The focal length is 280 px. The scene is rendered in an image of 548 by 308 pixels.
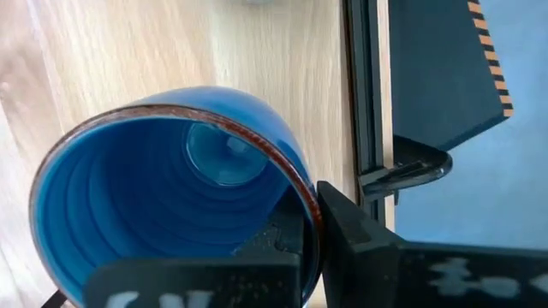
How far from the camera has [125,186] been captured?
0.121 metres

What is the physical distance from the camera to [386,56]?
213 millimetres

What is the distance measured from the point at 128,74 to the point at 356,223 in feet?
0.577

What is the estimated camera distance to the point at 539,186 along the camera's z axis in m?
1.214

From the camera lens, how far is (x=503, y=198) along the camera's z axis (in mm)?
1222

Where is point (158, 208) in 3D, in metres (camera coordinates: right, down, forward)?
(-0.054, 0.025, 0.131)

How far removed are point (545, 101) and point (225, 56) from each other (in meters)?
1.481

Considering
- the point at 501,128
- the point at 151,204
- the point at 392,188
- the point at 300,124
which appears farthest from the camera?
the point at 501,128

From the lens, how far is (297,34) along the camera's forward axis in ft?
0.593

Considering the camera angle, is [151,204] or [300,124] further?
[300,124]

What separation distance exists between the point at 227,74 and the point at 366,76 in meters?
0.104

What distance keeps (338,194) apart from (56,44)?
0.200 metres

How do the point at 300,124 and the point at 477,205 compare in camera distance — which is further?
the point at 477,205

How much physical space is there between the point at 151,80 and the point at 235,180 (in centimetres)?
9.1

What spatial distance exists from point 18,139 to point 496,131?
57.53 inches

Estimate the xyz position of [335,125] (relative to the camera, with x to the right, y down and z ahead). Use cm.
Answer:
(4.4, -2.1, 19.6)

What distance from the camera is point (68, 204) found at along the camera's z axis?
0.322 feet

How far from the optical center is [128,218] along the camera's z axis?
0.120 m

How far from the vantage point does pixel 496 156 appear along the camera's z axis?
46.05 inches

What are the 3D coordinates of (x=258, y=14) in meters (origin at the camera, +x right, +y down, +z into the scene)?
(-0.009, -0.089, 0.177)

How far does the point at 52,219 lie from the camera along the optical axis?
9.2 cm

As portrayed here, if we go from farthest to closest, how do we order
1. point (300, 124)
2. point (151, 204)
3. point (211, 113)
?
point (300, 124), point (151, 204), point (211, 113)

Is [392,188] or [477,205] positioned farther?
[477,205]
